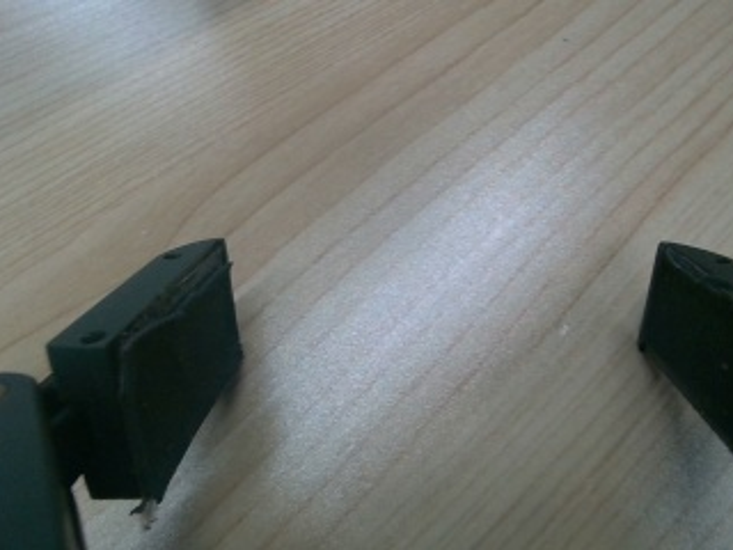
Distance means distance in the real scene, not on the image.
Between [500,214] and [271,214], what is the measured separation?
5.3cm

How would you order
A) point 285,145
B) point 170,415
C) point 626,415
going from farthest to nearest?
point 285,145 → point 626,415 → point 170,415

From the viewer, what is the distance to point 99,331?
66 millimetres

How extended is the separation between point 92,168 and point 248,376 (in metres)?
0.067

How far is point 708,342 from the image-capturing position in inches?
2.88

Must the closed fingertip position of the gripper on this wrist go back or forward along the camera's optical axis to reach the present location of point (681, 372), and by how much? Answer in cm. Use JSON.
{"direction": "back", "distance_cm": 3.0}

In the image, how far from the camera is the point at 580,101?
127 mm

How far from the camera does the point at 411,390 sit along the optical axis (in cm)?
9.9

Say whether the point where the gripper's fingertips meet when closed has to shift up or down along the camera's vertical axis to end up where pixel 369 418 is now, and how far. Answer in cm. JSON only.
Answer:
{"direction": "down", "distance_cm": 2.6}

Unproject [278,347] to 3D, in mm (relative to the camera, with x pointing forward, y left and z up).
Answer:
(104, 18, -15)

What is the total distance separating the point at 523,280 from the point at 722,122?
0.073m

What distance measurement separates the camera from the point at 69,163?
0.127m

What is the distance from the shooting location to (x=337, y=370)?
10.1cm

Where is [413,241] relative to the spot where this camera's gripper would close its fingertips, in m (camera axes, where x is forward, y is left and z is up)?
(0.002, 0.008, 0.010)

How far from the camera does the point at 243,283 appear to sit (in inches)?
4.36

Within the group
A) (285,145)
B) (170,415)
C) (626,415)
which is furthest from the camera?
(285,145)

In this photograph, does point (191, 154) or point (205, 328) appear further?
point (191, 154)

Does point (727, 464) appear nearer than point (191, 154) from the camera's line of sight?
Yes

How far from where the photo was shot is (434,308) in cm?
10.6

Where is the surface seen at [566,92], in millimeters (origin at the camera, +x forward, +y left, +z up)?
(129, -54, 49)

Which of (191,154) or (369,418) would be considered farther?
(191,154)

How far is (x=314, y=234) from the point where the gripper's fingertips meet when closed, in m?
0.033

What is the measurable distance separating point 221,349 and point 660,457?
0.085 metres

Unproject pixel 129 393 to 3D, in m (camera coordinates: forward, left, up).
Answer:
(0.065, 0.030, -0.015)

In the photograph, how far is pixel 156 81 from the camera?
0.137 metres

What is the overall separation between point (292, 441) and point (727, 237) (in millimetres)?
107

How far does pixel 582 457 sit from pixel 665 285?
0.036 m
